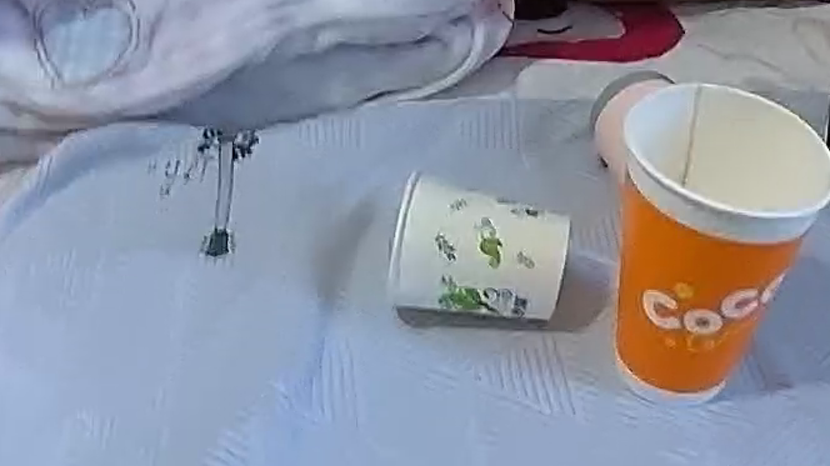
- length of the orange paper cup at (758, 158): 5 inches
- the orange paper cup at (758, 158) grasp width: 3 inches
